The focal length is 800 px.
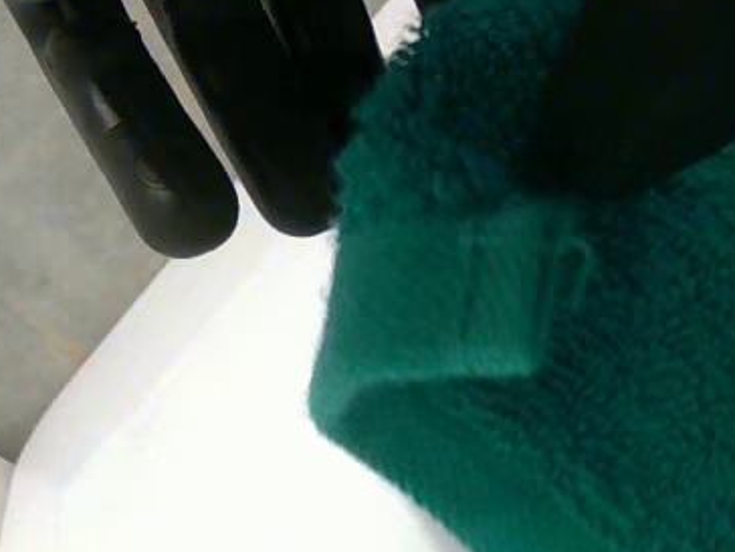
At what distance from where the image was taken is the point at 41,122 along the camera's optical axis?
1.699 feet

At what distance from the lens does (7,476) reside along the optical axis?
0.542 meters

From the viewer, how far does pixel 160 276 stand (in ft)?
1.822

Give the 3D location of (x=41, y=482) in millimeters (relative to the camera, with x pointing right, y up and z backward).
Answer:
(-194, -123, -483)

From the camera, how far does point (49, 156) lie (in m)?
0.526

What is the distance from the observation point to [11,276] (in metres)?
0.543

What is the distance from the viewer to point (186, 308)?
1.550 feet

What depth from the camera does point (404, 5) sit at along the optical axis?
517 millimetres

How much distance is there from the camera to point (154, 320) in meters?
0.504

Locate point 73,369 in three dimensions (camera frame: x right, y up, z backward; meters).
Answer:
(-0.208, -0.066, -0.573)

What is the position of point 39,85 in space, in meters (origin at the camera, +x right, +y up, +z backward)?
(-0.211, 0.122, -0.511)

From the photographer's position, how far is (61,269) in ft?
1.808
